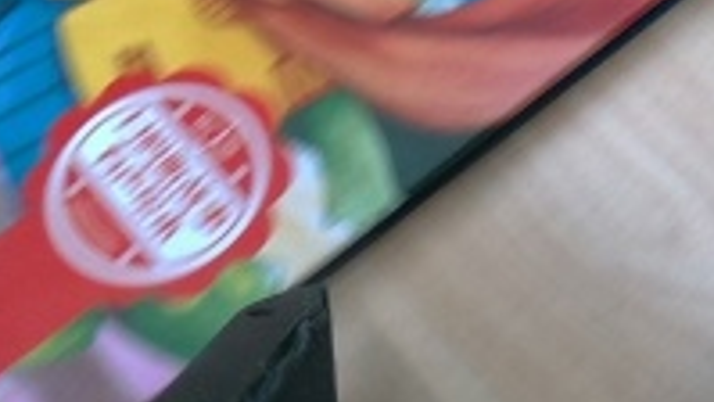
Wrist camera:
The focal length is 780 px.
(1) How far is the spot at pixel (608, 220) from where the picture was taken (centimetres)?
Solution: about 11.3 centimetres
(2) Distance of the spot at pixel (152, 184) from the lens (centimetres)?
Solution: about 12.9 centimetres
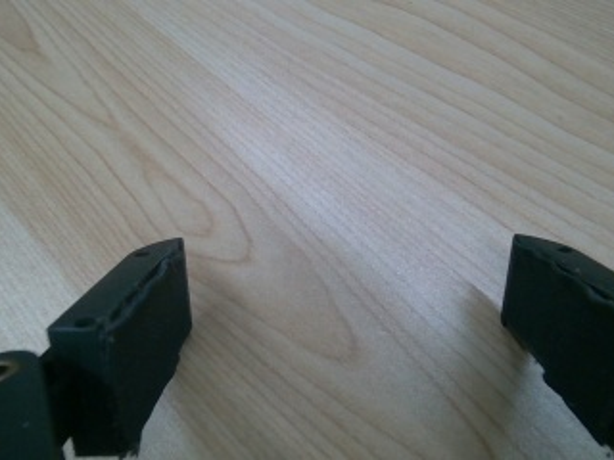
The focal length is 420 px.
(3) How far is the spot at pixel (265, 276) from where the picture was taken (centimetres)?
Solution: about 10.9 centimetres
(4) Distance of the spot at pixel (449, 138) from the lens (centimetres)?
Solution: about 13.1 centimetres
